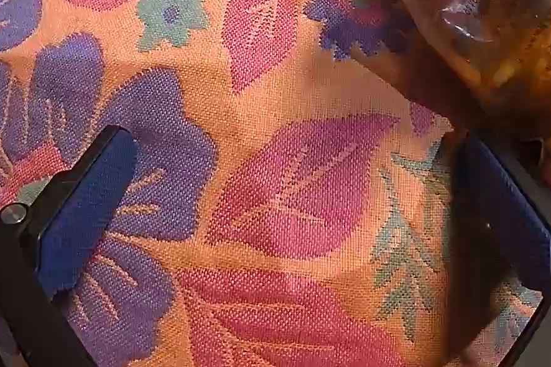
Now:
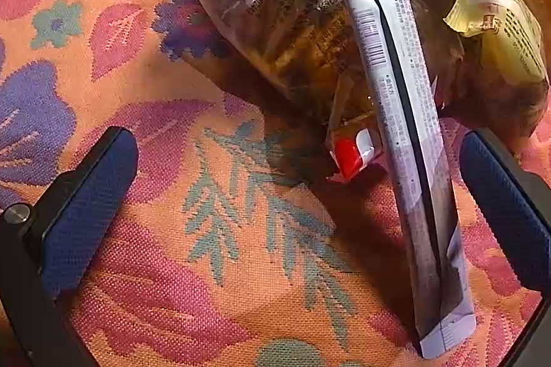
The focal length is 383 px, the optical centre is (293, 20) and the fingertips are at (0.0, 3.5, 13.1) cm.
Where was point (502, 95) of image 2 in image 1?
out of view
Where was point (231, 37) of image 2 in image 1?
[434, 38]
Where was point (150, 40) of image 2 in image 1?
[306, 31]
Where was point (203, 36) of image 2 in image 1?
[372, 24]
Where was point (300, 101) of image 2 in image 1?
[503, 114]
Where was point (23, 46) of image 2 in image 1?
[128, 47]
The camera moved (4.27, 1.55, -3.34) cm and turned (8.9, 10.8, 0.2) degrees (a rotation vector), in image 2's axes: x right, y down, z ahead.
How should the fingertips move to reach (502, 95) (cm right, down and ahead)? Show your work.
Match in image 1: out of view, so can't triangulate
Estimated depth ≈ 13.6 cm
Right of the camera ≈ 8.4 cm
Down from the camera ≈ 3.0 cm
From the fingertips = (right, down, depth) - fingertips = (8.4, 3.0, 13.6) - (0.0, 3.5, 13.1) = (8.4, -0.5, 0.5) cm
Between the fingers? no
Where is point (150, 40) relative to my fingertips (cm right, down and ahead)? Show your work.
Match in image 1: (306, 31)
Lens distortion: too large to triangulate
Estimated depth ≈ 16.0 cm
Right of the camera ≈ -6.3 cm
Down from the camera ≈ 0.9 cm
From the fingertips = (right, down, depth) - fingertips = (-6.3, 0.9, 16.0) - (0.0, 3.5, 13.1) = (-6.3, -2.6, 2.9) cm
Between the fingers? no
